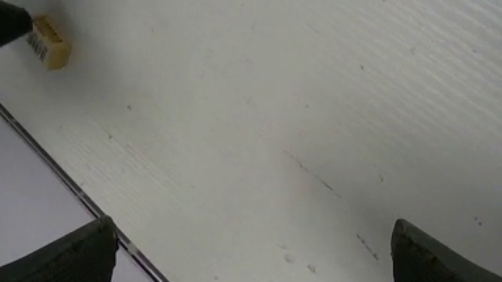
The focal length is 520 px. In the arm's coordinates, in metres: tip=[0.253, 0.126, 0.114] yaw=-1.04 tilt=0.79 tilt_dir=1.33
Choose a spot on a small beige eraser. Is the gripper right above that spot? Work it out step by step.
Small beige eraser: at (47, 45)
Going straight down, the gripper lands at: (397, 141)
Error right in the image ≈ -0.245 m
Error up in the image ≈ 0.023 m
Image right, in the arm's axes = (cos(yaw), sin(yaw)) = (cos(-1.04), sin(-1.04)) = (0.506, -0.862)
Image up, in the arm's axes = (-sin(yaw), cos(yaw)) = (0.862, 0.506)
Move = error right · image right + error up · image up = -0.245 · (0.506, -0.862) + 0.023 · (0.862, 0.506) = (-0.104, 0.223) m
Target = tip + move = (0.253, 0.126) + (-0.104, 0.223) = (0.149, 0.349) m
Distance to move = √((-0.104)² + 0.223²) = 0.246 m
Lined up (within 0.02 m)? 0.246 ≥ 0.02, so no
